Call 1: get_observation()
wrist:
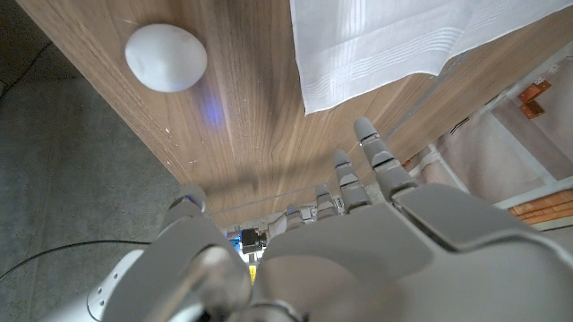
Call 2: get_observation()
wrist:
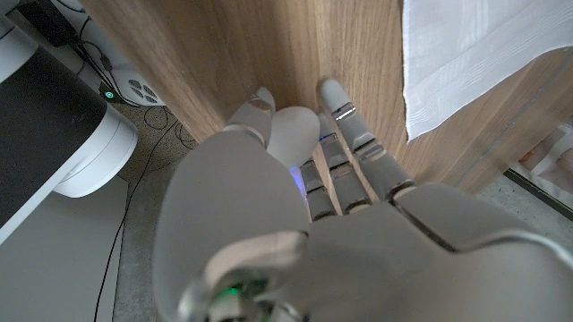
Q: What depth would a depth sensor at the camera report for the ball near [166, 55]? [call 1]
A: approximately 0.145 meters
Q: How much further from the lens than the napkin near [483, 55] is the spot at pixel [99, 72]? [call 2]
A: approximately 0.416 meters
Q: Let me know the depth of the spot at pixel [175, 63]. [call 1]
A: approximately 0.149 meters
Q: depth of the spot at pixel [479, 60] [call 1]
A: approximately 0.328 meters
